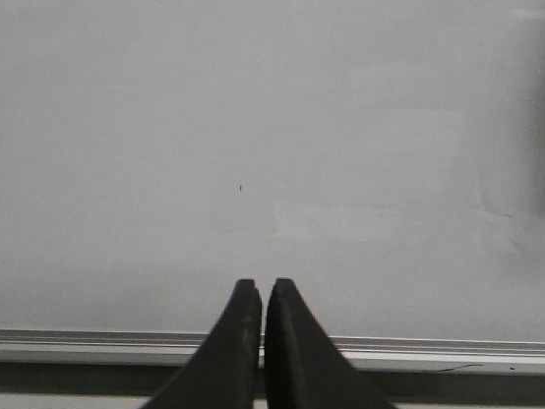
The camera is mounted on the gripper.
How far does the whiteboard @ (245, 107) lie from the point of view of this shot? Approximately 21.2 centimeters.
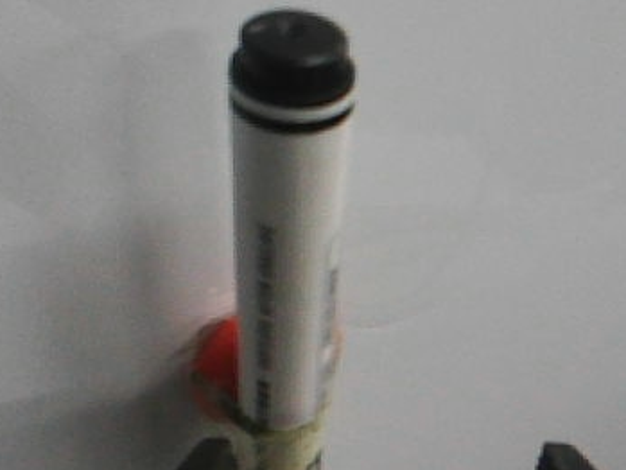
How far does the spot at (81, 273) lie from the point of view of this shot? Approximately 13.8 centimeters.
